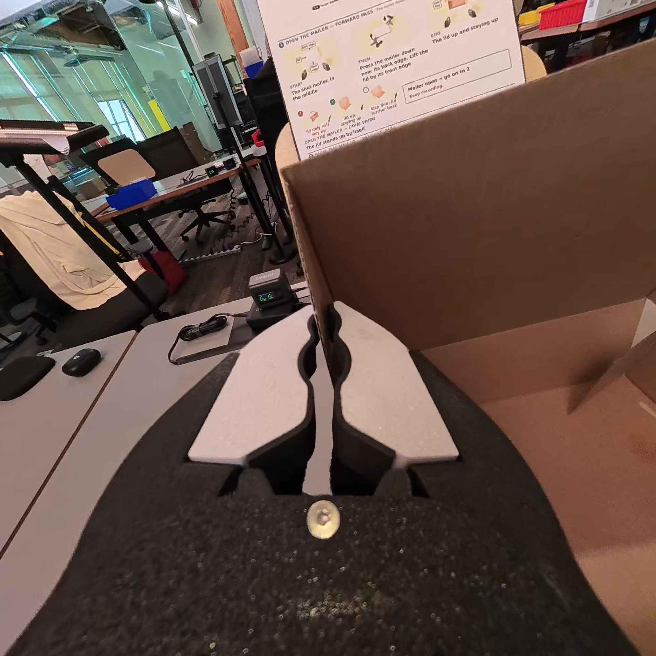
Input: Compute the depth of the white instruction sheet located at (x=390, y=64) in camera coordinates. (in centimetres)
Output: Maybe 33.4 cm.
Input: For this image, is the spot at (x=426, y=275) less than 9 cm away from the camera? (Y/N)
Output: N.
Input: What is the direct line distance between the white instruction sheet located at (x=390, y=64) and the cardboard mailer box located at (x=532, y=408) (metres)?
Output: It comes to 0.446 m.
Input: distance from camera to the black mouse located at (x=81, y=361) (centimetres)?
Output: Around 64.7 cm.
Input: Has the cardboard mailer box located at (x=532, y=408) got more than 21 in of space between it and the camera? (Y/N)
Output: N.
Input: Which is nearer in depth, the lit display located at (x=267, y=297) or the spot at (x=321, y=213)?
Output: the spot at (x=321, y=213)
